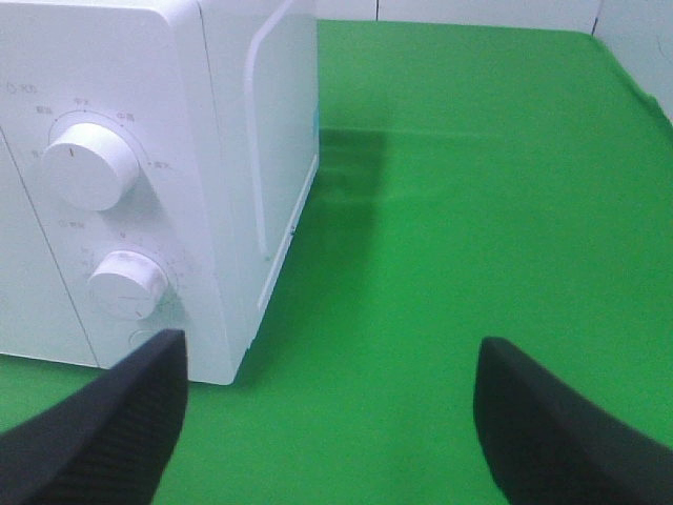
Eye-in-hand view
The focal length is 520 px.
1. What is the two-direction offset between the gripper axis and the round button located at (89,165)? (in cm)
left: 10.5, up: 1.7
2. How far ahead along the tool axis is the microwave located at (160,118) from the TCP? (in cm) Digits only.
13.3
3. Does the TCP fall short of the round button located at (89,165) after 24cm along its heading?
no
4. Determine whether the gripper is lined up with the microwave to a tolerance of 5.1cm.
no
